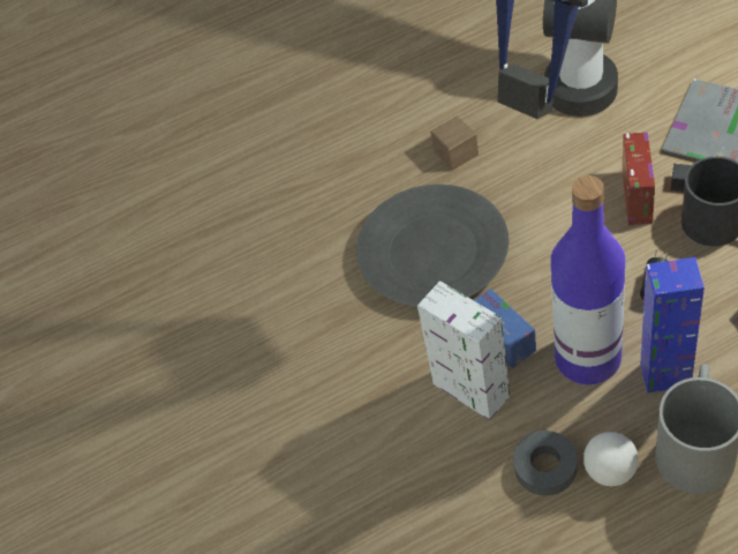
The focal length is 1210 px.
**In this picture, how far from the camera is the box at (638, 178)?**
143 centimetres.

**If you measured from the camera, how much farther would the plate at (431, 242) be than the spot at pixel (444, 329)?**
25 centimetres.

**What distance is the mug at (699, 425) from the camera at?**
130 centimetres.

